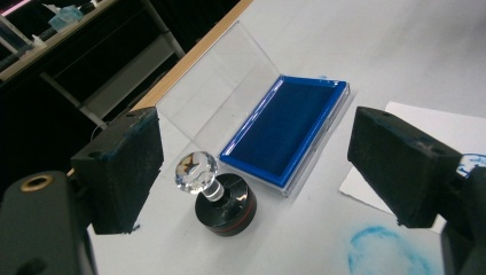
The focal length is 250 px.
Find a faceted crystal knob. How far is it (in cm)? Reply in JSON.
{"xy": [196, 169], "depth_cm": 18.5}
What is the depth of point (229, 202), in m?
0.211
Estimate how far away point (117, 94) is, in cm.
161.5
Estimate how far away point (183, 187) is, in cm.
18.4
